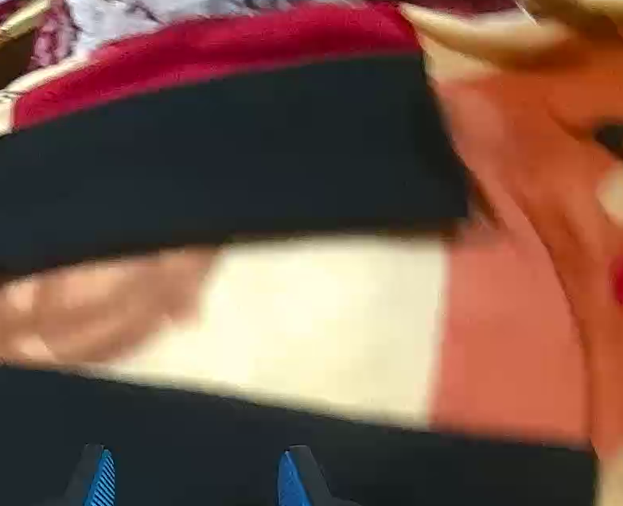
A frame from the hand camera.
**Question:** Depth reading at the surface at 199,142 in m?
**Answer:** The surface at 199,142 sits about 0.242 meters away.

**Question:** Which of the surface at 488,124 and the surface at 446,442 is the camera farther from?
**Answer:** The surface at 488,124, I'd say.

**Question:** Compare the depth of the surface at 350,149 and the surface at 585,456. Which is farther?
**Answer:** The surface at 350,149 is farther.

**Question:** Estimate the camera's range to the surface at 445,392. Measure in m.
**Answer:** The depth is 0.168 meters.

